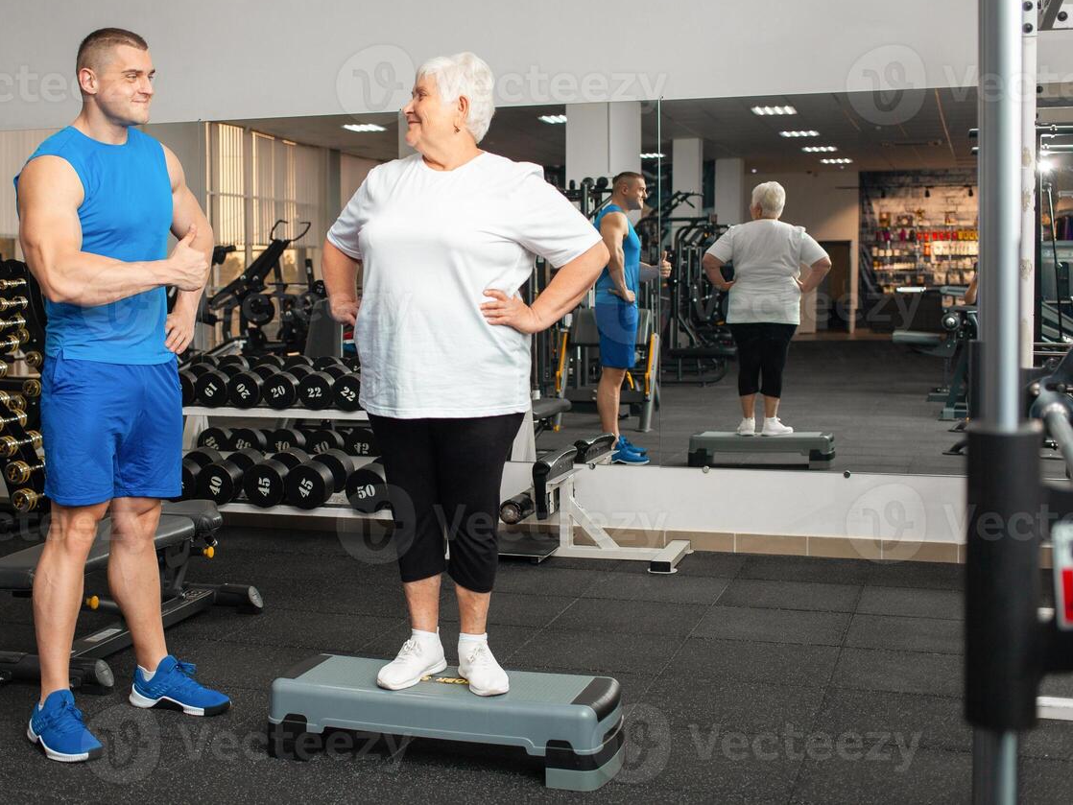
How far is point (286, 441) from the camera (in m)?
4.734
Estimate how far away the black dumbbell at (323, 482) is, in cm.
416.8
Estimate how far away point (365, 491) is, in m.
4.160
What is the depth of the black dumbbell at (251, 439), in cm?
483.2
